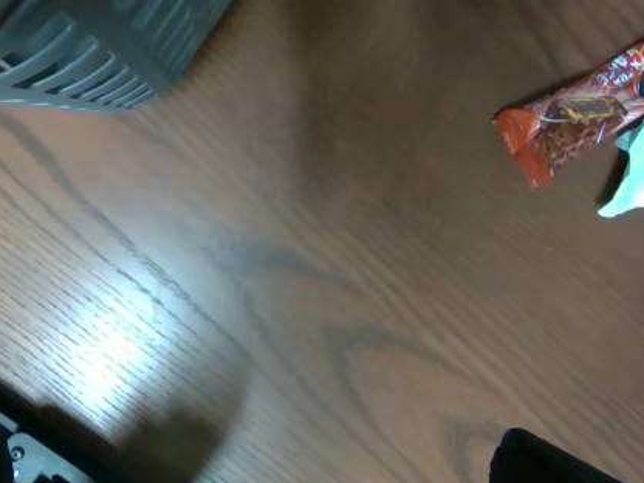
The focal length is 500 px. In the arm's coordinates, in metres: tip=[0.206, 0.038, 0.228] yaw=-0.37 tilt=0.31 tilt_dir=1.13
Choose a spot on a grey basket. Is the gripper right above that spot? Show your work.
Grey basket: at (79, 54)
Where the gripper would land: (241, 278)
Offset right in the image ≈ -0.048 m
Offset up in the image ≈ 0.090 m
Image right, in the arm's axes = (cos(yaw), sin(yaw)) = (cos(-0.37), sin(-0.37)) = (0.932, -0.362)
Image up, in the arm's axes = (-sin(yaw), cos(yaw)) = (0.362, 0.932)
Move = offset right × image right + offset up × image up = -0.048 × (0.932, -0.362) + 0.090 × (0.362, 0.932) = (-0.012, 0.101) m
New position = tip + move = (0.206, 0.038) + (-0.012, 0.101) = (0.194, 0.139) m
Length of the move = √((-0.012)² + 0.101²) = 0.102 m
Lined up (within 0.02 m)? 0.102 ≥ 0.02, so no
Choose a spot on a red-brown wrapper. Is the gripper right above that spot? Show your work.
Red-brown wrapper: at (564, 123)
Where the gripper would land: (241, 278)
Offset right in the image ≈ 0.196 m
Offset up in the image ≈ 0.101 m
Image right, in the arm's axes = (cos(yaw), sin(yaw)) = (cos(-0.37), sin(-0.37)) = (0.932, -0.362)
Image up, in the arm's axes = (-sin(yaw), cos(yaw)) = (0.362, 0.932)
Move = offset right × image right + offset up × image up = 0.196 × (0.932, -0.362) + 0.101 × (0.362, 0.932) = (0.219, 0.023) m
New position = tip + move = (0.206, 0.038) + (0.219, 0.023) = (0.425, 0.061) m
Length of the move = √(0.219² + 0.023²) = 0.220 m
Lined up (within 0.02 m)? 0.220 ≥ 0.02, so no
